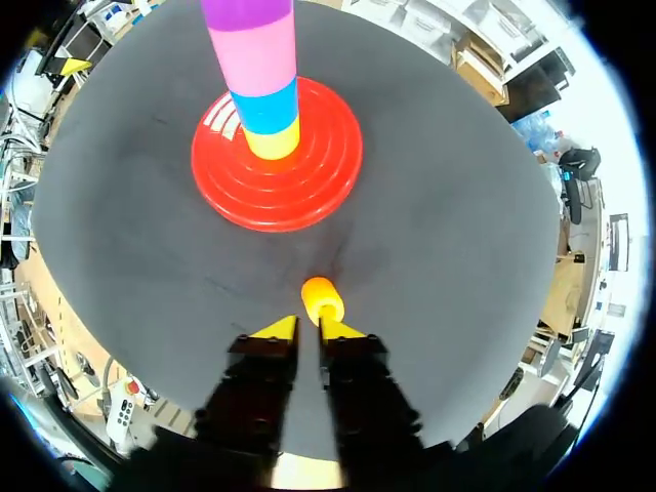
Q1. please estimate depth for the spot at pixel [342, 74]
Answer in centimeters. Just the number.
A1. 20.8

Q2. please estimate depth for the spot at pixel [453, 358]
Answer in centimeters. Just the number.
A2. 22.5

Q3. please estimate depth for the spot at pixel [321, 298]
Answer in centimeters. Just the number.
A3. 14.4

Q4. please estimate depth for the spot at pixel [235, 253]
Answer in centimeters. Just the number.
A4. 20.0

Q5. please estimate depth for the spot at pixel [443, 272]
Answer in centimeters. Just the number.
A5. 22.1

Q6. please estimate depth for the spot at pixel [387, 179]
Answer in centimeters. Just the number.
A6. 21.4

